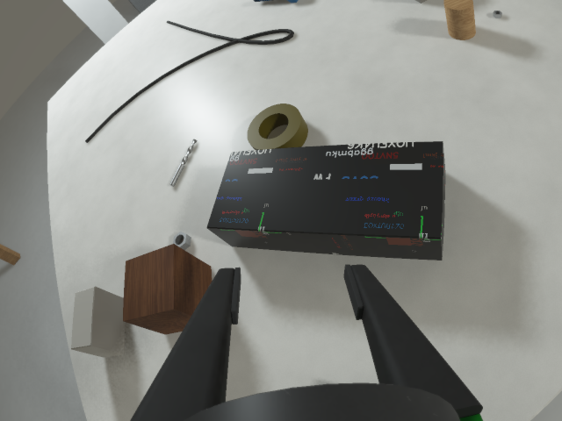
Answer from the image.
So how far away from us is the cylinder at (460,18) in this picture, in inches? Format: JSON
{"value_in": 12.1}
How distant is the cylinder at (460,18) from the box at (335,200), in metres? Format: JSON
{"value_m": 0.238}
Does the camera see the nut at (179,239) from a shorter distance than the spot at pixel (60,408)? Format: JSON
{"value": true}
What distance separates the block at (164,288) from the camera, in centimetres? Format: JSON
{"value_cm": 27.1}
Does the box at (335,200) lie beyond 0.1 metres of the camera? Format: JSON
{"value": true}
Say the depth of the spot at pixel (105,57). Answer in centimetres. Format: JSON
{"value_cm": 71.8}
